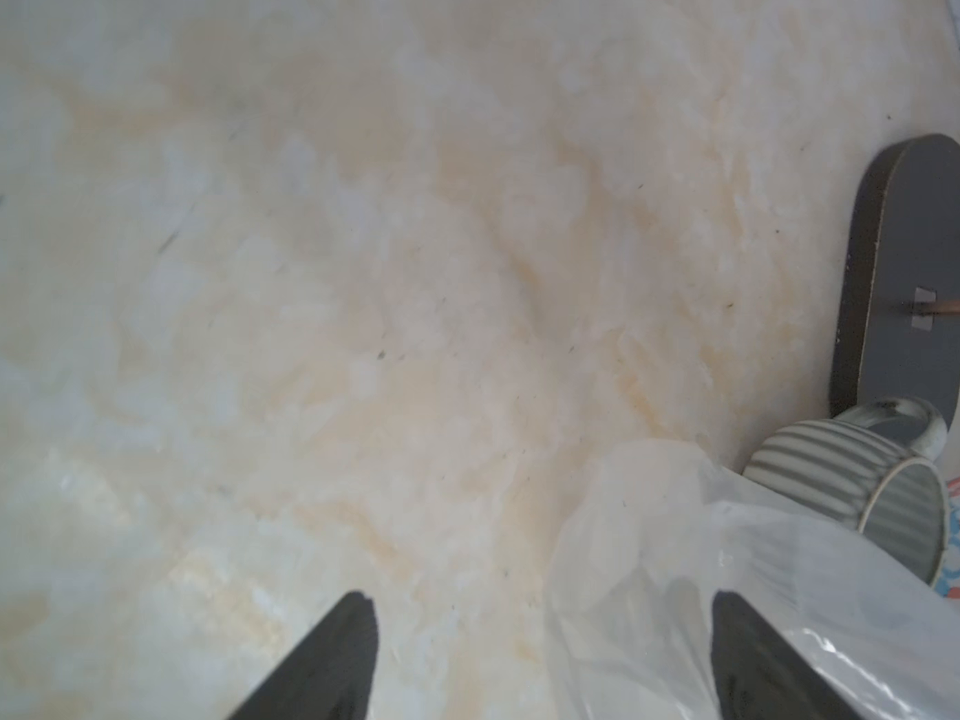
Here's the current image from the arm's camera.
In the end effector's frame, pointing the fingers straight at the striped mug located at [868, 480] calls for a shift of 16 centimeters to the right and 6 centimeters down.
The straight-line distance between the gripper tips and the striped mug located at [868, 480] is 20 centimeters.
